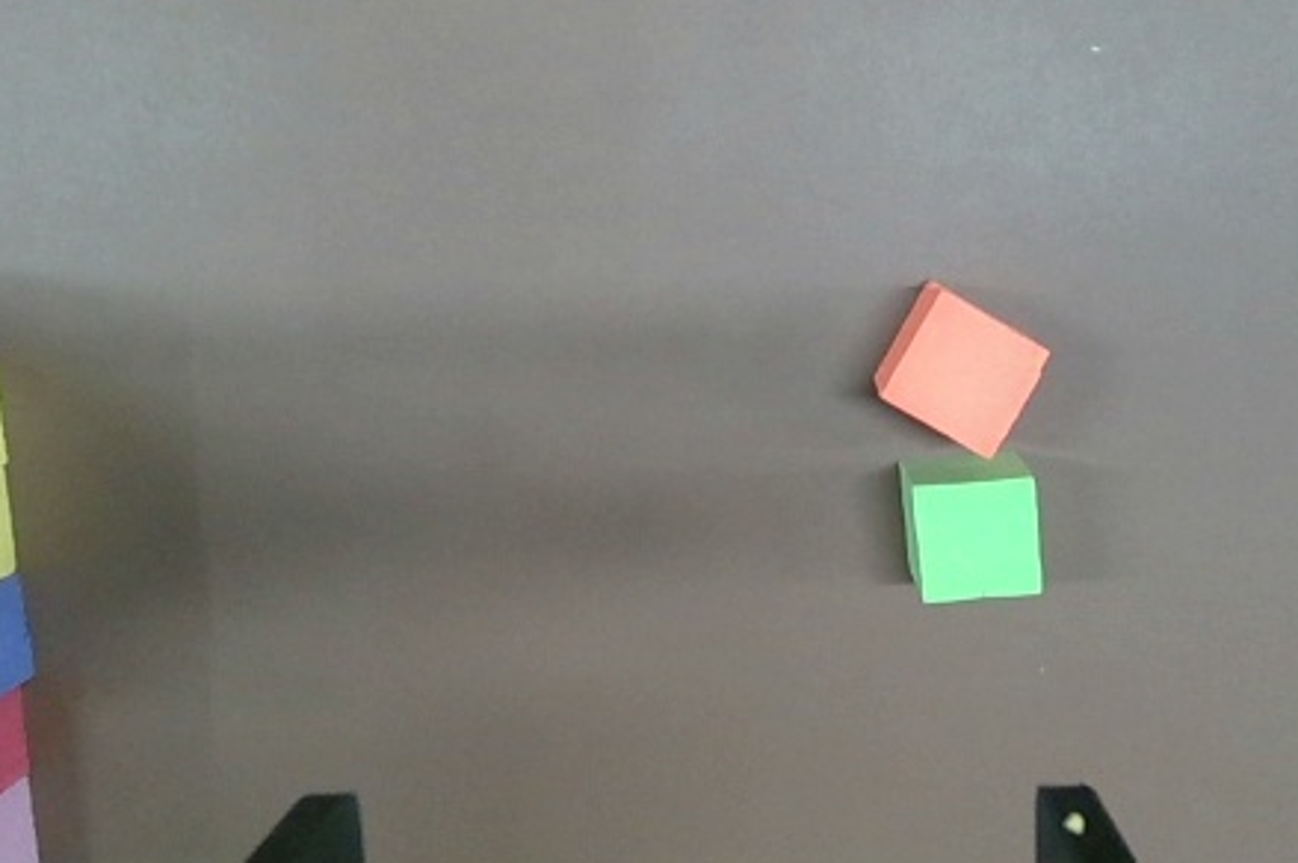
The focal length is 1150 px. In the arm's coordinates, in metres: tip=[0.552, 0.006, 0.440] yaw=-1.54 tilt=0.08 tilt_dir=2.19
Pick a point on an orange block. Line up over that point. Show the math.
Orange block: pixel (959, 370)
Spot straight below the gripper: (805, 368)
Offset right in the image ≈ 0.073 m
Offset up in the image ≈ 0.007 m
Image right, in the arm's axes = (cos(yaw), sin(yaw)) = (cos(-1.54), sin(-1.54)) = (0.031, -1.000)
Image up, in the arm's axes = (-sin(yaw), cos(yaw)) = (1.000, 0.031)
Move = offset right × image right + offset up × image up = 0.073 × (0.031, -1.000) + 0.007 × (1.000, 0.031) = (0.009, -0.073) m
Target = tip + move = (0.552, 0.006) + (0.009, -0.073) = (0.561, -0.067) m
Distance to move = √(0.009² + (-0.073)²) = 0.074 m
Already lined up (within 0.02 m)? 0.074 ≥ 0.02, so no
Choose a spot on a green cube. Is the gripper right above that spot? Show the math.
Green cube: pixel (971, 509)
Spot straight below the gripper: (805, 368)
Offset right in the image ≈ 0.080 m
Offset up in the image ≈ -0.060 m
Image right, in the arm's axes = (cos(yaw), sin(yaw)) = (cos(-1.54), sin(-1.54)) = (0.031, -1.000)
Image up, in the arm's axes = (-sin(yaw), cos(yaw)) = (1.000, 0.031)
Move = offset right × image right + offset up × image up = 0.080 × (0.031, -1.000) + (-0.060) × (1.000, 0.031) = (-0.058, -0.082) m
Target = tip + move = (0.552, 0.006) + (-0.058, -0.082) = (0.494, -0.076) m
Distance to move = √((-0.058)² + (-0.082)²) = 0.100 m
Lined up (within 0.02 m)? 0.100 ≥ 0.02, so no
